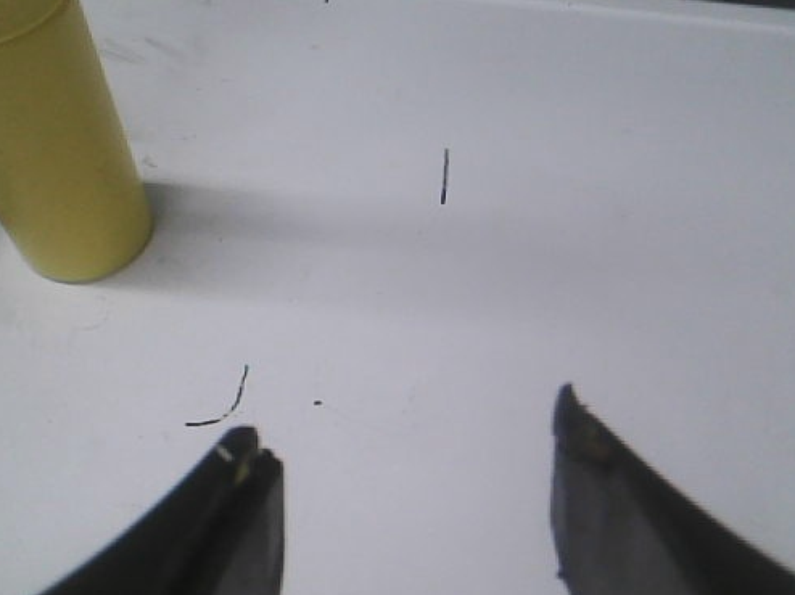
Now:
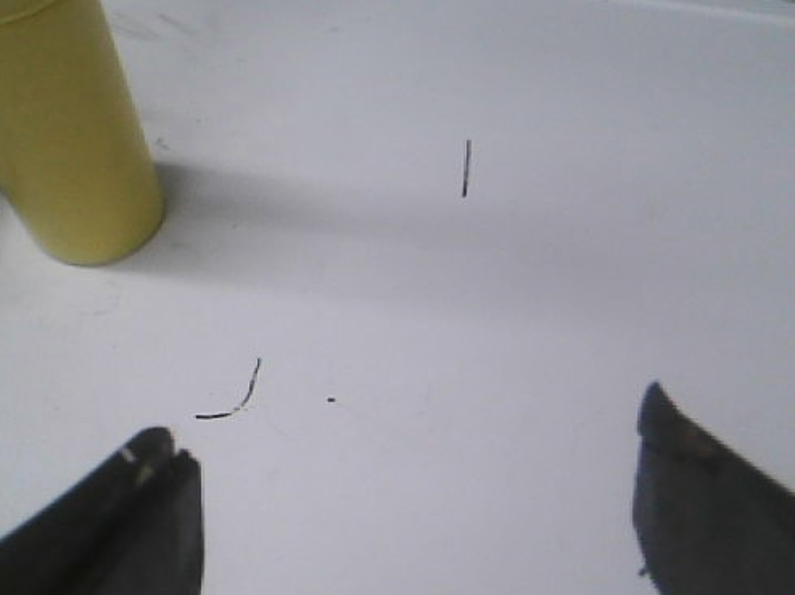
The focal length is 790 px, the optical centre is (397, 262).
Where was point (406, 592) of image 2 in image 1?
[398, 589]
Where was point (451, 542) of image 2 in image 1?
[441, 540]
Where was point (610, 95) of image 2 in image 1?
[585, 104]
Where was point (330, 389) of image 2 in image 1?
[317, 393]
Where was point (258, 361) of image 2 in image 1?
[245, 368]
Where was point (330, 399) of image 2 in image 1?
[317, 402]
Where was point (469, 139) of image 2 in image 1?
[446, 147]
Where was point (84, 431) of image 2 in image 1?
[79, 443]
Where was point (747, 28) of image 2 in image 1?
[715, 36]
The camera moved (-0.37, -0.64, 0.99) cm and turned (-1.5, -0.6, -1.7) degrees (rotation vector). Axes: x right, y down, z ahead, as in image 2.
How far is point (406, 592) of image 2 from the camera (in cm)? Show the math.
Same point in image 1: (398, 589)
Lens distortion: small
With the camera's turn undone = (398, 589) rotated by (1.5, 0.6, 1.7) degrees = (397, 565)
Shift in y = 565 - 592 = -27 px
Pixels from centre = 565 - 262 = 303 px
Depth = (focal length * move down - pixels from centre * move ahead) / shift = (790 * (-0.64) - 303 * 0.99) / (-27) = (-505.6 - 299.97) / (-27) = -805.57 / (-27) = 29.8 cm
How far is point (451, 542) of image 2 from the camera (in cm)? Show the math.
Same point in image 1: (441, 540)
Lens distortion: small
With the camera's turn undone = (441, 540) rotated by (1.5, 0.6, 1.7) degrees = (441, 518)
Shift in y = 518 - 542 = -24 px
Pixels from centre = 518 - 262 = 256 px
Depth = (focal length * move down - pixels from centre * move ahead) / shift = (790 * (-0.64) - 256 * 0.99) / (-24) = (-505.6 - 253.44) / (-24) = -759.04 / (-24) = 31.6 cm
